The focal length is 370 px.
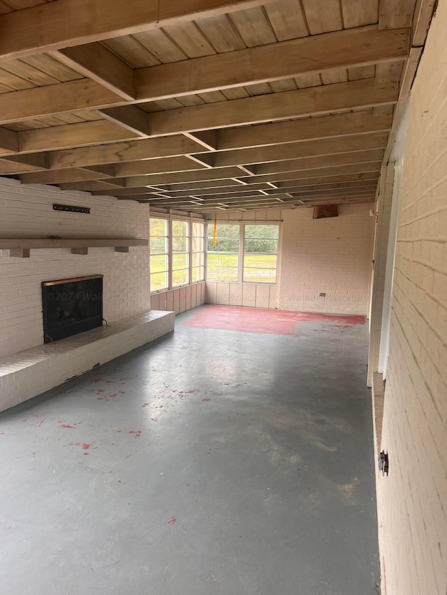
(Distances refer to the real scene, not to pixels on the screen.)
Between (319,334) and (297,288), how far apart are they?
101 inches

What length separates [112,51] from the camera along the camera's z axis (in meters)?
2.03

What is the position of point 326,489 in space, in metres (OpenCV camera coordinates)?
(0.84, 1.57, 3.04)

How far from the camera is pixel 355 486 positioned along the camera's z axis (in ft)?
10.1

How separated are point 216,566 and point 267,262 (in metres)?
9.00

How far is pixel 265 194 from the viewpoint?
7.04 m

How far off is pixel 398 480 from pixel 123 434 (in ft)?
9.45

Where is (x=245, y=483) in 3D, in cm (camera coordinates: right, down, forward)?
(18, 155, 310)

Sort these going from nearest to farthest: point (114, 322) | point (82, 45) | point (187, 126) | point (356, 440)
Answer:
point (82, 45) < point (187, 126) < point (356, 440) < point (114, 322)

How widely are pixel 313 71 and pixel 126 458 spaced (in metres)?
3.34

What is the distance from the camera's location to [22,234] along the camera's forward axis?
489 centimetres

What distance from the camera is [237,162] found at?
411cm

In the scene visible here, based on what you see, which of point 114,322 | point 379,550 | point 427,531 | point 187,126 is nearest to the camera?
point 427,531

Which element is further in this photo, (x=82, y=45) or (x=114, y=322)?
(x=114, y=322)

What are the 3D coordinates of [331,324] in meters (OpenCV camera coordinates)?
(2.63, 0.65, 9.05)

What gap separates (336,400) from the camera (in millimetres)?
4770

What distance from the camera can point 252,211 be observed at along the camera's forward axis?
10562 mm

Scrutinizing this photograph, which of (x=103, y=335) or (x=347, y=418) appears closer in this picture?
(x=347, y=418)

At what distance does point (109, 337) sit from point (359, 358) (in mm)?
4248

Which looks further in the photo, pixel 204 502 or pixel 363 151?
pixel 363 151

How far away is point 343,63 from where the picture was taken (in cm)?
189

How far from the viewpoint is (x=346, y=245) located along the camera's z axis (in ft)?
32.2

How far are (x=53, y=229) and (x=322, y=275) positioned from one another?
7.01 meters
